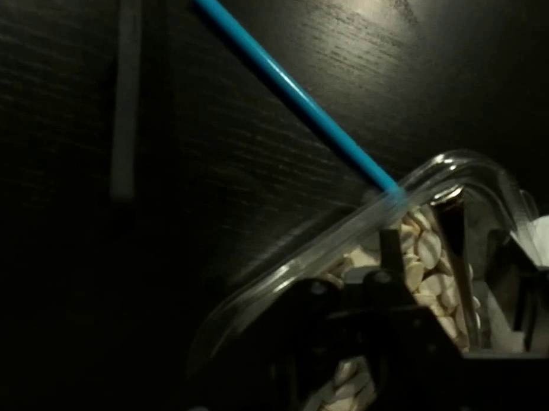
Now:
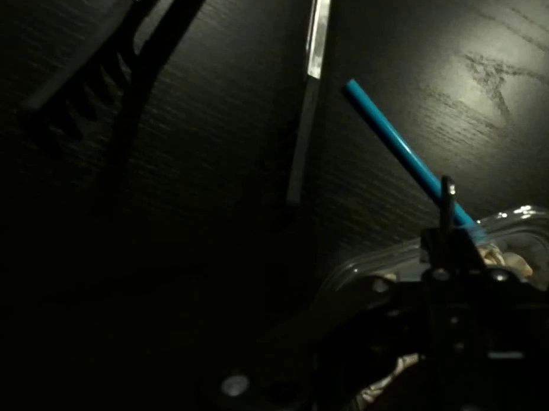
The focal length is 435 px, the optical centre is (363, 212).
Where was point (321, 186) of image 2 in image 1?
[182, 153]
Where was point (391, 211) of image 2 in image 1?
[286, 172]
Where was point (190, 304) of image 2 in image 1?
[18, 350]
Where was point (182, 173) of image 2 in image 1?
out of view
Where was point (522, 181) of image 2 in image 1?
[441, 111]
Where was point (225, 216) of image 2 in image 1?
[42, 218]
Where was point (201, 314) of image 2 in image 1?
[39, 358]
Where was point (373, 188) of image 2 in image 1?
[257, 145]
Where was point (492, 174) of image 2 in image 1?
[407, 107]
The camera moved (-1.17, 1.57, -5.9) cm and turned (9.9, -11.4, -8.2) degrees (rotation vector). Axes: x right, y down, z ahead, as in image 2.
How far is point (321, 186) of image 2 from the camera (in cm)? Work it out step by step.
In image 1: (182, 153)
Lens distortion: small
With the camera's turn undone = (182, 153) rotated by (-9.9, 11.4, 8.2) degrees = (283, 212)
Disparity in x = 283 - 321 = -38 px
Pixels from centre = 283 - 363 = -80 px
Depth = (focal length * move right - pixels from centre * move ahead) / disparity = (435 * (-1.17) - (-80) * (-5.9)) / (-38) = (-508.95 - 472) / (-38) = -980.95 / (-38) = 25.8 cm
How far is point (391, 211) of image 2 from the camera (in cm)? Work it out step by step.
In image 1: (286, 172)
Lens distortion: small
With the camera's turn undone = (286, 172) rotated by (-9.9, 11.4, 8.2) degrees = (374, 243)
Disparity in y = 243 - 211 = 32 px
Pixels from centre = 243 - 212 = 31 px
Depth = (focal length * move down - pixels from centre * move ahead) / disparity = (435 * 1.57 - 31 * (-5.9)) / 32 = (682.95 - (-182.9)) / 32 = 865.85 / 32 = 27.1 cm
